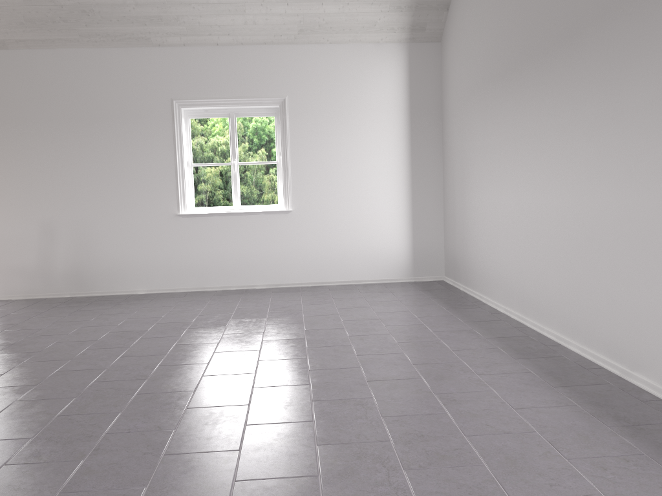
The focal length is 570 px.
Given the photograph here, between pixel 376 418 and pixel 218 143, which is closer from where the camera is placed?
pixel 376 418

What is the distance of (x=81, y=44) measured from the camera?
5.98 m

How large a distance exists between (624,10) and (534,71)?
106cm

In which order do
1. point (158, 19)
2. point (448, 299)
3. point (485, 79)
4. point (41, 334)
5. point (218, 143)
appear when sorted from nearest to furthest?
1. point (41, 334)
2. point (485, 79)
3. point (448, 299)
4. point (158, 19)
5. point (218, 143)

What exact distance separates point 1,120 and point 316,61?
11.1 feet

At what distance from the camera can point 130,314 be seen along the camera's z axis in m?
5.13

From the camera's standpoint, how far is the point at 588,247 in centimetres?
332

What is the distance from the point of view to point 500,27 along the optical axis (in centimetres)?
454

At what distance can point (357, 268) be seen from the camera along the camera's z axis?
6442 millimetres

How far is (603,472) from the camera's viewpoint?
201 cm

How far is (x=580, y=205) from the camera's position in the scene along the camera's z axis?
11.1 ft

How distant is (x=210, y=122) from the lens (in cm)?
640

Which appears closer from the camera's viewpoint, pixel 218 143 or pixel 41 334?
pixel 41 334

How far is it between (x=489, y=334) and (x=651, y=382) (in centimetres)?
130

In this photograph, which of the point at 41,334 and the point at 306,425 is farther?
the point at 41,334

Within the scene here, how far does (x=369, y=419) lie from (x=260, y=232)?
4.01 metres

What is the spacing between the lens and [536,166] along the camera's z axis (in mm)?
3968

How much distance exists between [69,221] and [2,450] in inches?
167

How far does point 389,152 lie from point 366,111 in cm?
51

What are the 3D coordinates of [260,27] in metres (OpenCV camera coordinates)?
(-0.73, -2.29, 5.95)

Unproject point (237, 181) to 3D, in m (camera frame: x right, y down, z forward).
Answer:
(-1.05, -0.75, 6.45)

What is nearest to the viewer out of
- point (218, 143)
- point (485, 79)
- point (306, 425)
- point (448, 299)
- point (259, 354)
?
point (306, 425)

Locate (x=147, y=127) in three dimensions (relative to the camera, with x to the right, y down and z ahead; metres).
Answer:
(-1.97, -1.29, 6.15)
